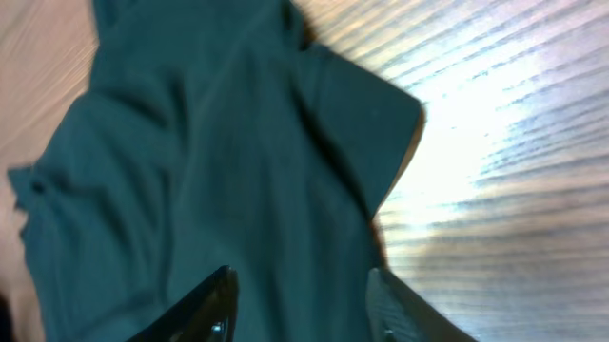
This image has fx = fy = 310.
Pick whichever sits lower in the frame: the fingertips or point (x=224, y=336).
Point (x=224, y=336)
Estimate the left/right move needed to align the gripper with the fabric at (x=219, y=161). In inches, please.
Left 2.4 in
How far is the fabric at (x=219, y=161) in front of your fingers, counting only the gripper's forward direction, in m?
0.133 m
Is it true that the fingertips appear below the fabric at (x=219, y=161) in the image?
Yes
